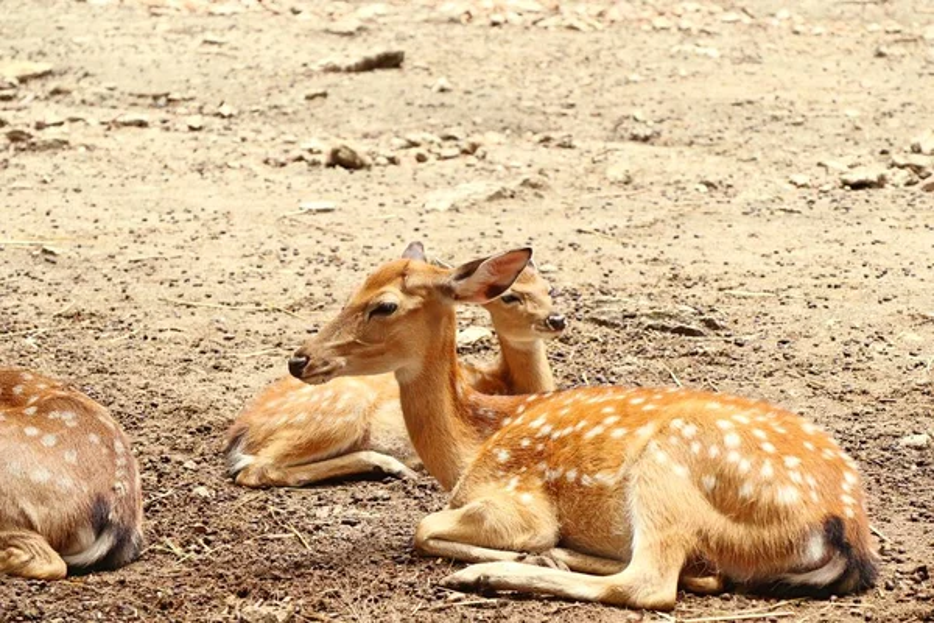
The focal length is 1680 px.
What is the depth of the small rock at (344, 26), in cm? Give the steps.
Endpoints: (324, 28), (365, 28)
Actual span ≈ 38.0 cm
Apparent span = 365 - 324 = 41 px
Depth = focal length * actual span / apparent span = 1680 * 38.0 / 41 = 1557.1 cm
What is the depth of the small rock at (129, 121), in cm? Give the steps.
Endpoints: (114, 119), (150, 121)
Actual span ≈ 28.0 cm
Apparent span = sqrt((150 - 114)^2 + (121 - 119)^2) = 36 px
Depth = focal length * actual span / apparent span = 1680 * 28.0 / 36 = 1306.7 cm
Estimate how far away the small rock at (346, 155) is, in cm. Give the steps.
Endpoints: (326, 155), (372, 164)
Actual span ≈ 33.9 cm
Apparent span = sqrt((372 - 326)^2 + (164 - 155)^2) = 47 px
Depth = focal length * actual span / apparent span = 1680 * 33.9 / 47 = 1211.7 cm
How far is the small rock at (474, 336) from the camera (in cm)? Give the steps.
Endpoints: (456, 342), (490, 328)
Actual span ≈ 19.0 cm
Apparent span = sqrt((490 - 456)^2 + (342 - 328)^2) = 37 px
Depth = focal length * actual span / apparent span = 1680 * 19.0 / 37 = 862.7 cm
